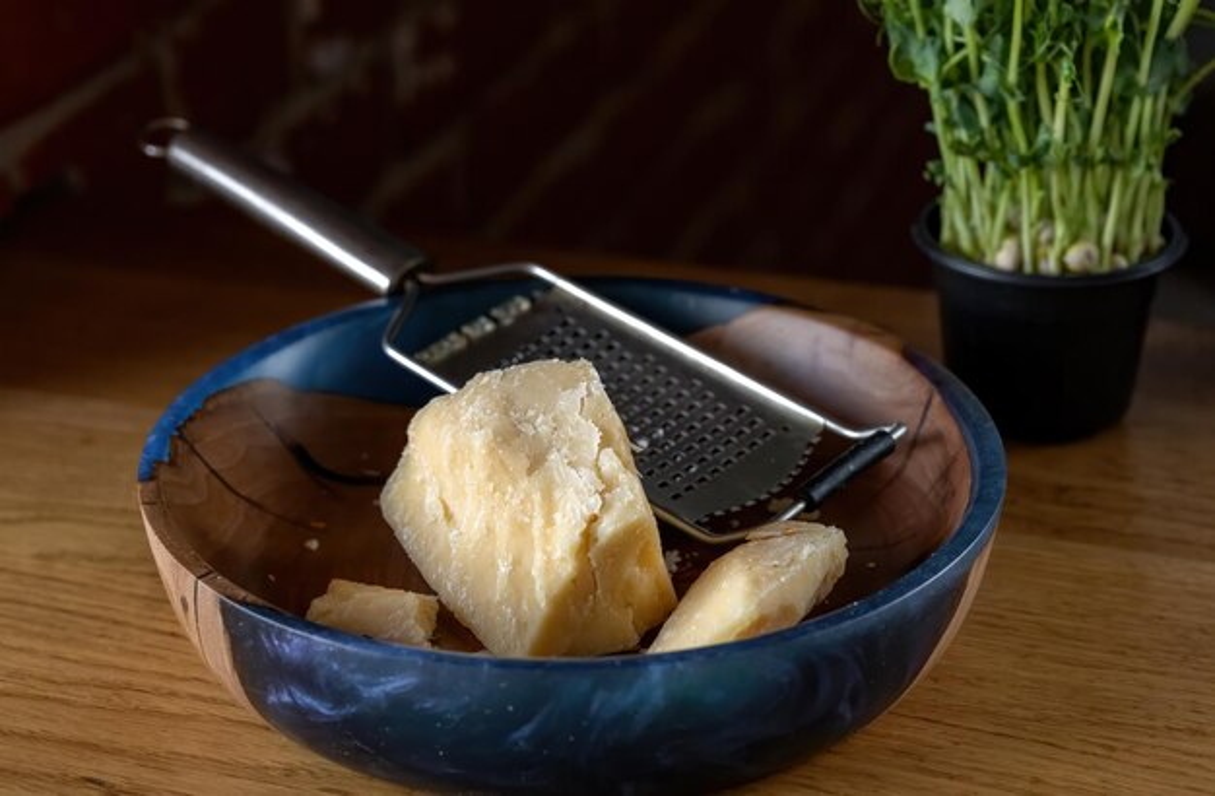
How long do you think the metal cheese grater is?
Options: 27.3 centimetres | 52.5 centimetres
27.3 centimetres
